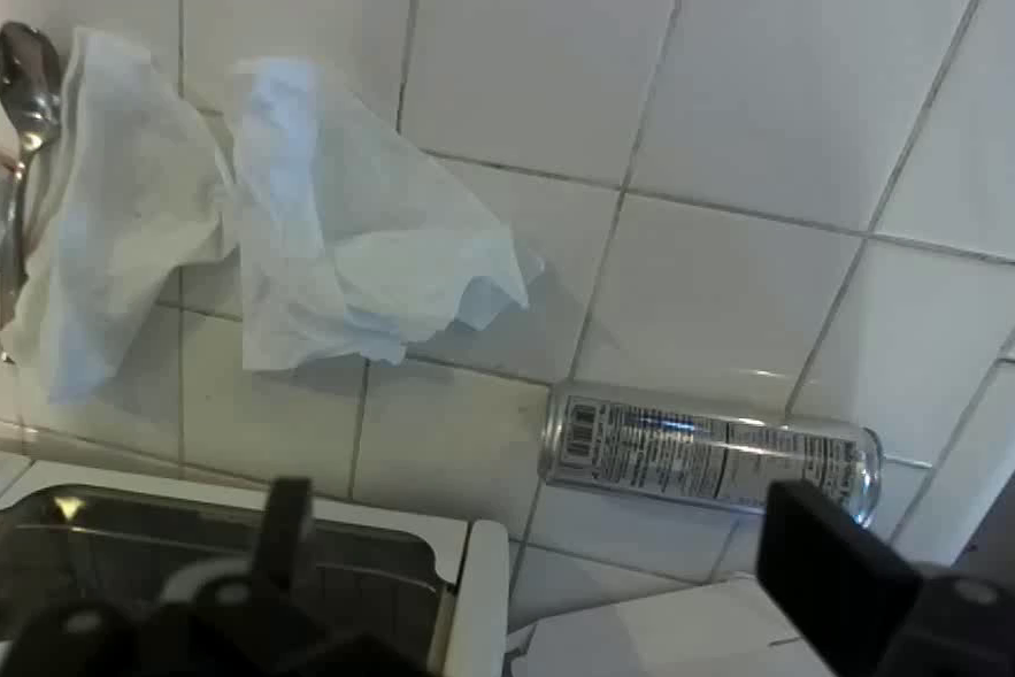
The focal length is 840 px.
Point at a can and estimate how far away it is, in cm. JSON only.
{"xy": [707, 452], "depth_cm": 42.9}
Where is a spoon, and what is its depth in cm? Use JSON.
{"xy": [20, 171], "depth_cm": 46.0}
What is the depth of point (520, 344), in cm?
46.6
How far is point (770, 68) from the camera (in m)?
0.374
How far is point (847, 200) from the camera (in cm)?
39.6
